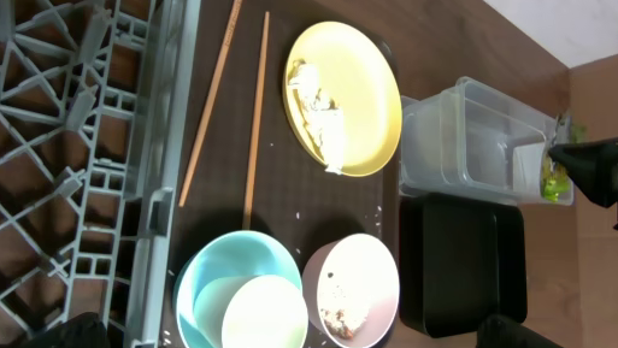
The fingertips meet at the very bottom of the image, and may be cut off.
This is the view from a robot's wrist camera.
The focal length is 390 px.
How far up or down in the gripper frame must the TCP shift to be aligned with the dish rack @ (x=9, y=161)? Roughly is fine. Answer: down: 3cm
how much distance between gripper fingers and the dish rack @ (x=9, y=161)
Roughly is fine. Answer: about 28cm
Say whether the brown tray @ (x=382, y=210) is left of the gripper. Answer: no
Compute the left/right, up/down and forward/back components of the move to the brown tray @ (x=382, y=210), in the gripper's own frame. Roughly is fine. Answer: right: 12cm, down: 16cm and forward: 38cm
